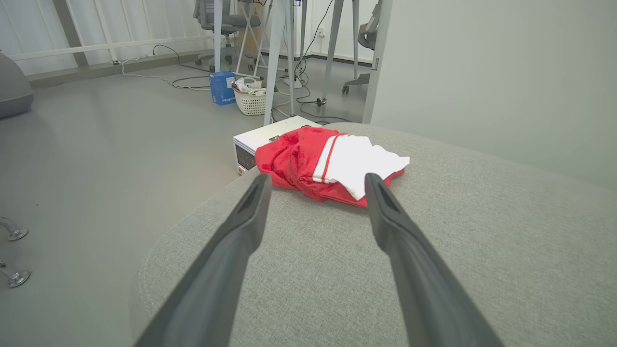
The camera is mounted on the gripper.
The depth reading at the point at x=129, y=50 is 227 cm.
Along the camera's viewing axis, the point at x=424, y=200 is 30 cm out.
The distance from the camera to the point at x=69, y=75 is 195 cm.
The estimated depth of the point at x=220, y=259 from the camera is 7 cm.
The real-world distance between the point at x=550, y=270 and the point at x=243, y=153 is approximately 81 cm.
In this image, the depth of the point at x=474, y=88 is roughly 58 cm.
